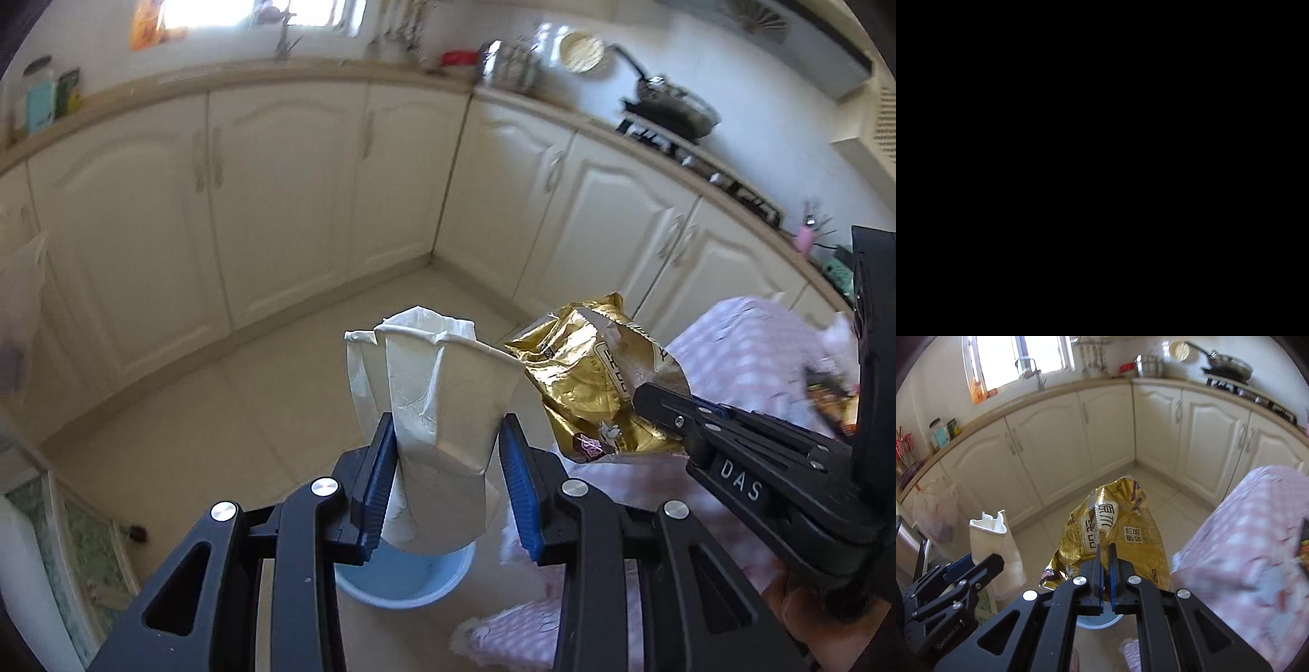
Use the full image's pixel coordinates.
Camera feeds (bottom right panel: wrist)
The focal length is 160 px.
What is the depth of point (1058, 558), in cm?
14.5
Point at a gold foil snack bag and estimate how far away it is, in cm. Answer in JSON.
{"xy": [1115, 532], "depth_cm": 13.4}
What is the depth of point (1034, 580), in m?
0.774
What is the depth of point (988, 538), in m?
0.116
